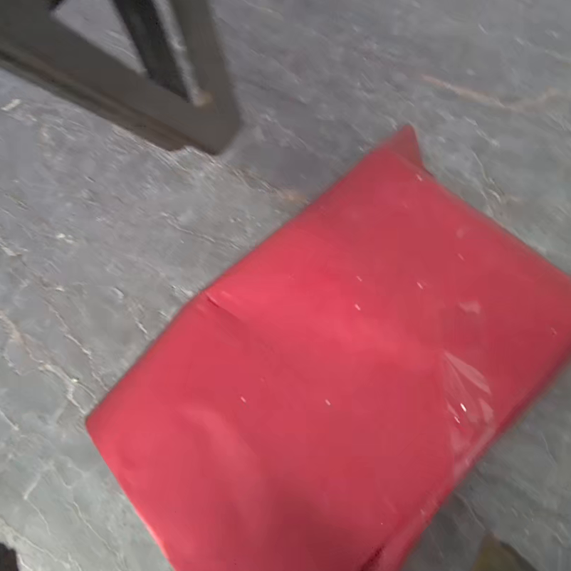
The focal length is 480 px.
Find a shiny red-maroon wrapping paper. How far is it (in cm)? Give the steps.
Pixel: (320, 394)
Edge pixels: (194, 298), (448, 495)
Apparent span = √((448 − 194)² + (495 − 298)²) = 321 px
True span ≈ 13.3 cm
Distance from the camera = focal length × true span / apparent span = 480 × 13.3 / 321 = 19.9 cm
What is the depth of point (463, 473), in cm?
18.9
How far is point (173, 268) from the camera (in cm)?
33.9
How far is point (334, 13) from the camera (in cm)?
46.8
